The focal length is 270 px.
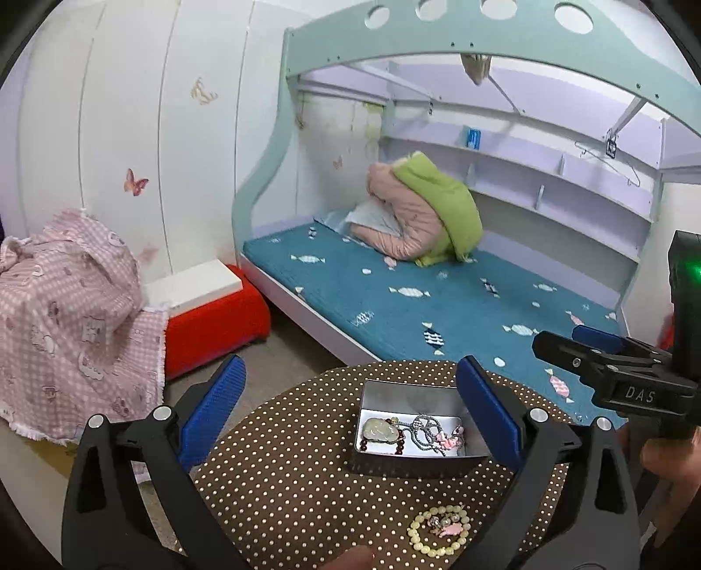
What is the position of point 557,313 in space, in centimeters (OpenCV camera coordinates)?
(101.8, 15.2, 102.9)

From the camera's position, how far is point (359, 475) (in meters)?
0.245

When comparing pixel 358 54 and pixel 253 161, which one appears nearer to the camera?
pixel 358 54

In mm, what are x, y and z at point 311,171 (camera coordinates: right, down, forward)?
(-240, -678, 1533)

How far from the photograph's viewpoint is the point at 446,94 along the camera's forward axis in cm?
137.6

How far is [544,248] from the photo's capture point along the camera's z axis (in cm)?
130.1

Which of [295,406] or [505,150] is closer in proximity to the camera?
[295,406]

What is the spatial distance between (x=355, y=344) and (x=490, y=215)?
123.7cm

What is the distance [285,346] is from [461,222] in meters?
1.119

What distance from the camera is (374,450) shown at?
0.272 metres

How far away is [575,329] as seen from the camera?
192mm

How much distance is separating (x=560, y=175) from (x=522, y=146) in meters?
0.290

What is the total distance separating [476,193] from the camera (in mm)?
1514

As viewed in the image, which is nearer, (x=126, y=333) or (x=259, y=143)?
(x=126, y=333)

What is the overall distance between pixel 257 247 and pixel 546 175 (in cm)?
166.3

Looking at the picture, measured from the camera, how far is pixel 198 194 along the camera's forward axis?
110.5cm

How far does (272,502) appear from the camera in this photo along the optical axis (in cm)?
20.4

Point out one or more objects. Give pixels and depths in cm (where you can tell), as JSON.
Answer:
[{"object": "pink checked cloth", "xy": [74, 319]}, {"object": "red box", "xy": [210, 324], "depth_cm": 105.2}, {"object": "pale green pendant", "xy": [380, 430], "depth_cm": 28.7}, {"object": "cream bead bracelet", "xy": [440, 530]}, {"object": "bed", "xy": [438, 302], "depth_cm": 107.1}, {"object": "open metal tin", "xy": [416, 431], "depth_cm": 29.8}]
